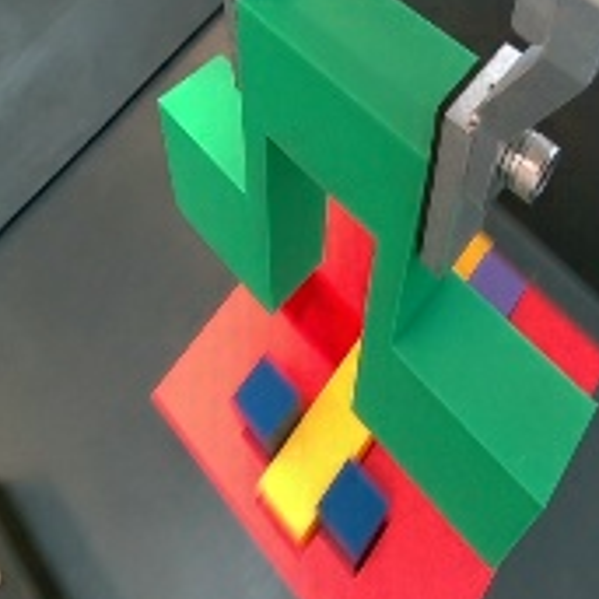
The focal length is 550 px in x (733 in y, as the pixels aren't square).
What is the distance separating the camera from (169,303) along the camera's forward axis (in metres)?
0.475

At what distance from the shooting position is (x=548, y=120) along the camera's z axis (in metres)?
0.405

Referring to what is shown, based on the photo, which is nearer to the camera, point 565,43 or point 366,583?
point 565,43

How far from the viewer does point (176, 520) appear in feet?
1.384

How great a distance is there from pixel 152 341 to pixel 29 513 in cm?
13.2

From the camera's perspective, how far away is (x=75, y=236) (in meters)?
0.503

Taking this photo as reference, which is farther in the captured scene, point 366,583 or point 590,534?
point 590,534

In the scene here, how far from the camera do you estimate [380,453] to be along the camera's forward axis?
1.214 ft

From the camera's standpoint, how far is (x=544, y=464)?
0.143 m

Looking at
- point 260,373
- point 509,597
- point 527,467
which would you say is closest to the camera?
point 527,467

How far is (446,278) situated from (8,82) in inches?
18.46

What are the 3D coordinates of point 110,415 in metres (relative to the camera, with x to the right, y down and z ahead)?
(-0.152, 0.070, 0.451)

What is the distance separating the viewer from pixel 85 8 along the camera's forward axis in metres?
0.513

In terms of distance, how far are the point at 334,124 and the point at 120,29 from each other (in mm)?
467

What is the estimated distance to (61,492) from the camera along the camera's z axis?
1.428 ft

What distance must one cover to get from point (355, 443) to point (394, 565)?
0.209 feet

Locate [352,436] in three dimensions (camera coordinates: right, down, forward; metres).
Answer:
(0.033, 0.064, 0.347)

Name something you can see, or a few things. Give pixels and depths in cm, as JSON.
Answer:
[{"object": "board", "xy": [408, 565], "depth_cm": 34.8}]
